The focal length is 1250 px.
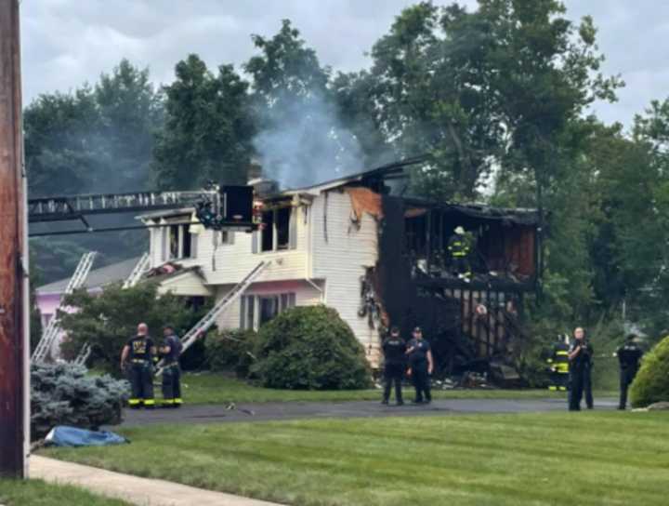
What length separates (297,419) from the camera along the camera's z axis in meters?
21.2

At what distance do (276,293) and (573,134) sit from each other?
18519mm

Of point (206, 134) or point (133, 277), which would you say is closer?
point (133, 277)

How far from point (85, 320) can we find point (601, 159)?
117ft

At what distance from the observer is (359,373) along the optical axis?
32344 millimetres

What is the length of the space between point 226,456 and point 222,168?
131 ft

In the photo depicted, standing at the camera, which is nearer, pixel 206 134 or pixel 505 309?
pixel 505 309

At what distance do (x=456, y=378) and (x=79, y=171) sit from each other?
4344cm

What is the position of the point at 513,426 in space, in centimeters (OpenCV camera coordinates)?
(269, 260, 1873)

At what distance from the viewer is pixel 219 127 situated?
177ft

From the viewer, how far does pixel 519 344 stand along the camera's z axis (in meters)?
36.0

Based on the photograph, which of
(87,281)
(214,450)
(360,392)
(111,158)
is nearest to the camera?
(214,450)

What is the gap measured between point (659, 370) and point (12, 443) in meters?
13.9

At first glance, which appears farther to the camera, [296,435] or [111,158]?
[111,158]

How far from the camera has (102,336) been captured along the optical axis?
31.5 meters

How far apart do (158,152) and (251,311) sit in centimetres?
2012

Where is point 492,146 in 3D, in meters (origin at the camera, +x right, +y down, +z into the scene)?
(6.63, -4.45, 52.25)

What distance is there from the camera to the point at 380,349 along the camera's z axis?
117ft

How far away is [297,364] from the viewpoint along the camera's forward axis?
104 feet

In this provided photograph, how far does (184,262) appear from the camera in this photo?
40.5 metres

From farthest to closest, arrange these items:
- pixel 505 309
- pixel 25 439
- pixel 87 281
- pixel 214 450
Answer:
pixel 87 281 → pixel 505 309 → pixel 214 450 → pixel 25 439

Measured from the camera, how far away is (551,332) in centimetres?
3641

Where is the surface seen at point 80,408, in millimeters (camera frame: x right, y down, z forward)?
(-3570, 2186, 17531)
